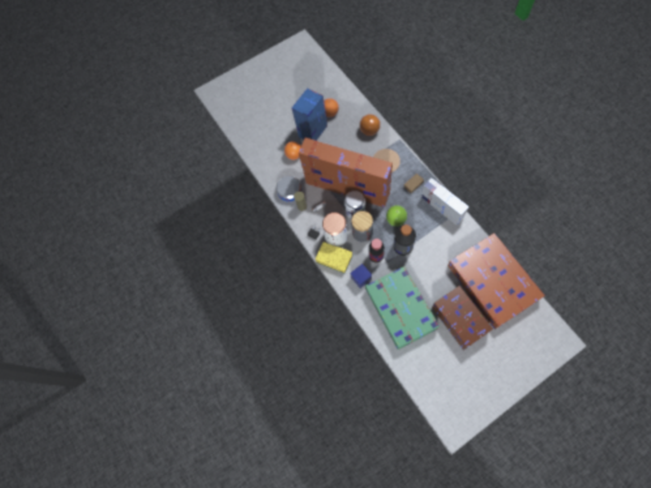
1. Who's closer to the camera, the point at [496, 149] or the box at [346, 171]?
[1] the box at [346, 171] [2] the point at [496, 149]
1
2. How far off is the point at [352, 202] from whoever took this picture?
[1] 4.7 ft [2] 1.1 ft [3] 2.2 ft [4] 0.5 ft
1
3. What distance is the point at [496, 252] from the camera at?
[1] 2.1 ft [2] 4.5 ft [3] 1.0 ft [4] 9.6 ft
2
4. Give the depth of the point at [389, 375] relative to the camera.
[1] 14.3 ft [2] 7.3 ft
2
